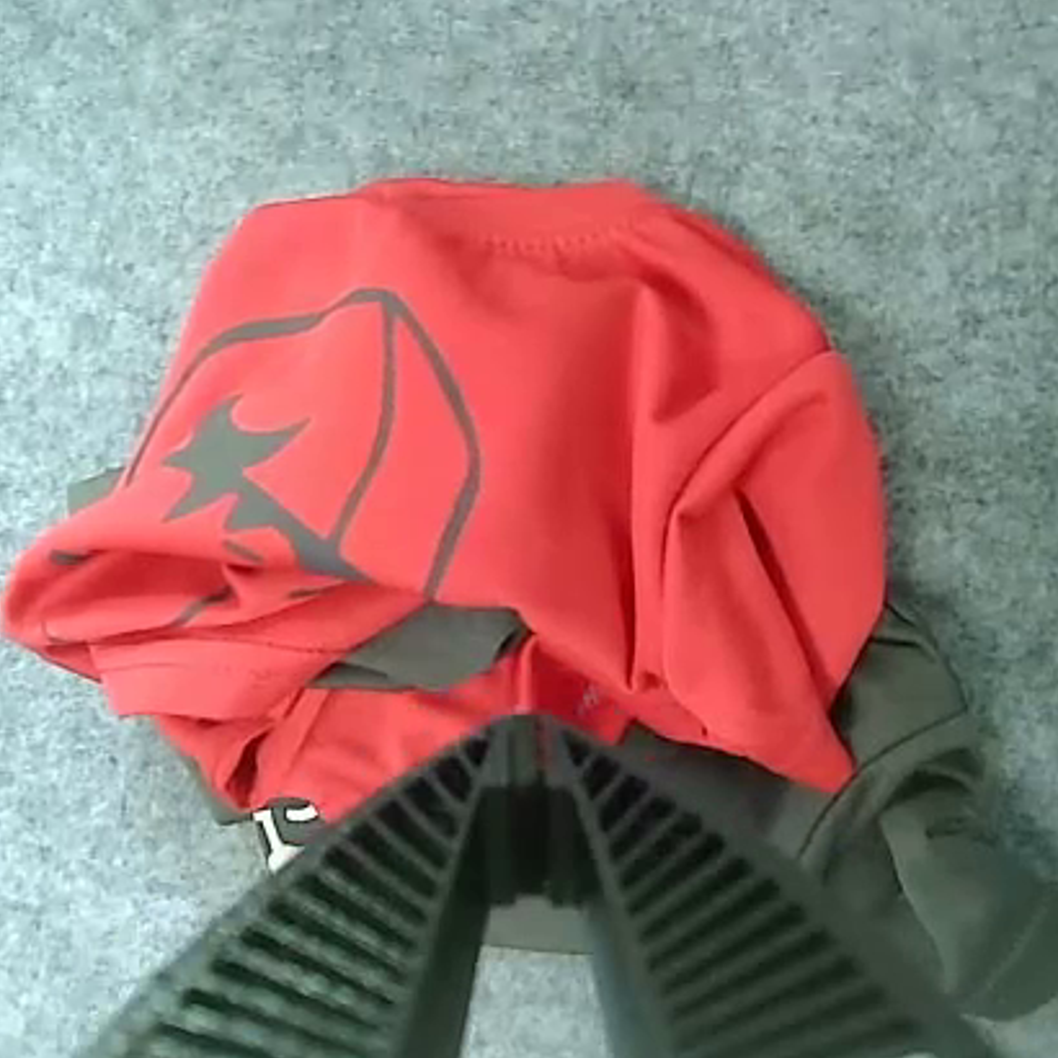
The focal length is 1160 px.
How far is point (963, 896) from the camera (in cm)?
26.0
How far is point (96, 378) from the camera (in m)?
0.324
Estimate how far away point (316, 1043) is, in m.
0.084
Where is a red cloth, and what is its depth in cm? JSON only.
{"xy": [553, 406], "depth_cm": 23.9}
